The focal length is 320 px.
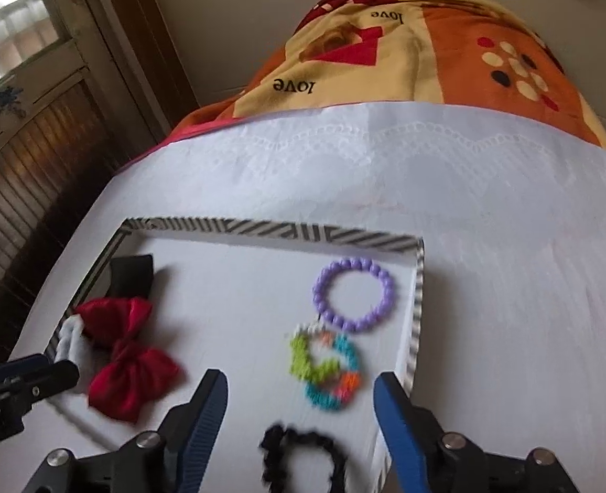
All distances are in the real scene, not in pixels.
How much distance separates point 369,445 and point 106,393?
0.207 m

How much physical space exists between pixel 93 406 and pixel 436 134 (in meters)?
0.406

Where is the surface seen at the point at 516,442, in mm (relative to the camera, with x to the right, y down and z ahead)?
(150, 128, 154)

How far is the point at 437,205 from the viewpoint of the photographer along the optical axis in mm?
282

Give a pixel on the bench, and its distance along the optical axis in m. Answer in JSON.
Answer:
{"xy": [522, 303], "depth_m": 0.222}

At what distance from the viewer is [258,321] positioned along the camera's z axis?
0.258m

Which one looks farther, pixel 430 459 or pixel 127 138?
pixel 127 138

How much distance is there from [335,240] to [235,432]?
17.4cm

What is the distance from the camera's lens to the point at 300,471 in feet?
0.565

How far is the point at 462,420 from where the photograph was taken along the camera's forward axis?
176 millimetres

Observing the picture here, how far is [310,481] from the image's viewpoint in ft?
0.547

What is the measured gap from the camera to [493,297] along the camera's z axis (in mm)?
232

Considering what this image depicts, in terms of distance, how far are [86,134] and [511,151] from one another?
69.2 centimetres

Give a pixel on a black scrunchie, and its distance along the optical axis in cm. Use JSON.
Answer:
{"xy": [304, 471], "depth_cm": 17.2}

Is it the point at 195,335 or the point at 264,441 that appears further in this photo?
the point at 195,335

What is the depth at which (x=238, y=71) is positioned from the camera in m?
0.659

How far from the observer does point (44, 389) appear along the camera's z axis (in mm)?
126

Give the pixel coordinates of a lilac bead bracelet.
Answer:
(353, 302)

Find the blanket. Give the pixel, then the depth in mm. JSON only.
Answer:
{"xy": [417, 51], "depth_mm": 359}

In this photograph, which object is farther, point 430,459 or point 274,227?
point 274,227

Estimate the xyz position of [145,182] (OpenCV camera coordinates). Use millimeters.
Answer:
(-218, -96, 408)
